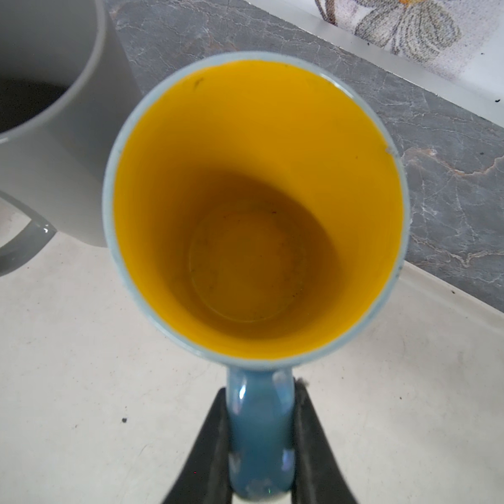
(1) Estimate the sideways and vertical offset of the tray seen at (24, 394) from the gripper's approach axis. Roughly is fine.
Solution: left 13 cm / down 6 cm
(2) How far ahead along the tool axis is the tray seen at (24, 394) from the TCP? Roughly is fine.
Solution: 5 cm
